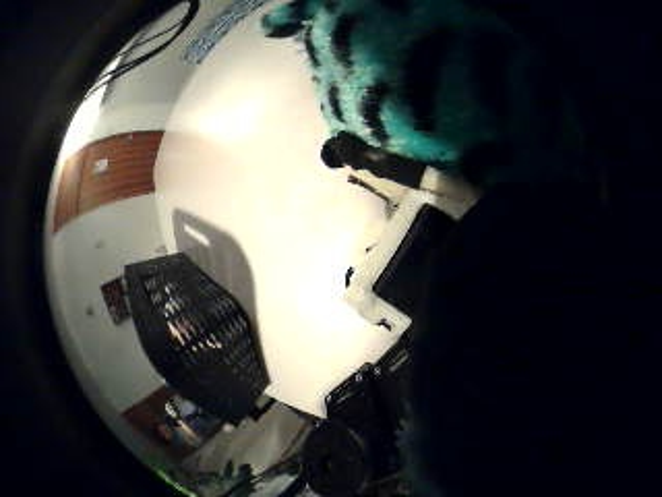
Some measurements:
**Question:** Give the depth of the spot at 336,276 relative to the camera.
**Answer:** about 110 mm

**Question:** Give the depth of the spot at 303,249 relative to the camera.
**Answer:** about 116 mm

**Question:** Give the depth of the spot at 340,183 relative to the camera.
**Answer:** about 91 mm

